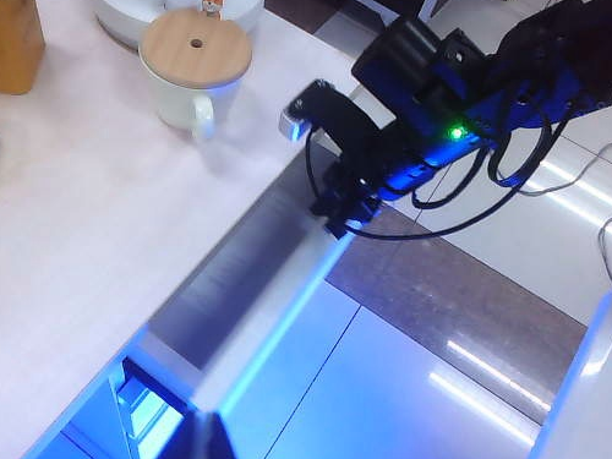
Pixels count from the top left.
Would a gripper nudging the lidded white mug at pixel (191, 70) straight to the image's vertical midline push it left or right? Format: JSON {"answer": "right"}
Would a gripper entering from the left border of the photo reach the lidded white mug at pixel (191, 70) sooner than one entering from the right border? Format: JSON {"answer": "yes"}
